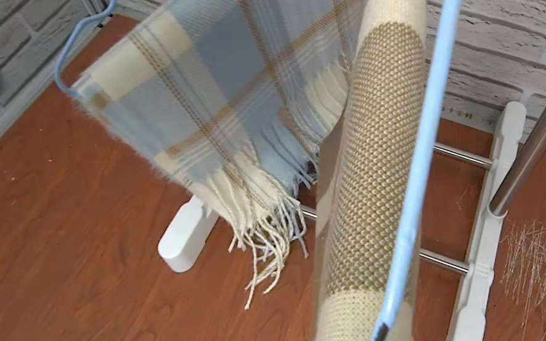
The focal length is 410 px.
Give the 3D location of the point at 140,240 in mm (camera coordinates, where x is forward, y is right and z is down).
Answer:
(613, -169, 91)

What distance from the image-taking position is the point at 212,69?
1.288 feet

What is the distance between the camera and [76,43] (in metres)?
0.855

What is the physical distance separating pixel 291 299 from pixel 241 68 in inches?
10.74

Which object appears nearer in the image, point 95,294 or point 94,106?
point 94,106

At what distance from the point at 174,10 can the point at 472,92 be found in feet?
1.494

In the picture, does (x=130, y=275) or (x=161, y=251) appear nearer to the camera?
(x=161, y=251)

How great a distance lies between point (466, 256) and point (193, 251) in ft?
1.166

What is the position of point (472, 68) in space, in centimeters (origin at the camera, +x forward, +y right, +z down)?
(57.6, 29.7, -14.4)

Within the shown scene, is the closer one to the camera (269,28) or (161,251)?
(269,28)

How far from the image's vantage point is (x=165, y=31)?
356 millimetres

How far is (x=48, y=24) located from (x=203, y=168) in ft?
1.847

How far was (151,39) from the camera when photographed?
0.351 metres

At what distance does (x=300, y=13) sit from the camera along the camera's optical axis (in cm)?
47.0

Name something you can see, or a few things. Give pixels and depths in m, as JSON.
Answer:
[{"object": "plaid scarf", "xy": [232, 52], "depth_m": 0.408}]

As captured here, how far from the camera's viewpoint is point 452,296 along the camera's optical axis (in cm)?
49.4

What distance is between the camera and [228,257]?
1.894 feet

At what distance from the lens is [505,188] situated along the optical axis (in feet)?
1.427
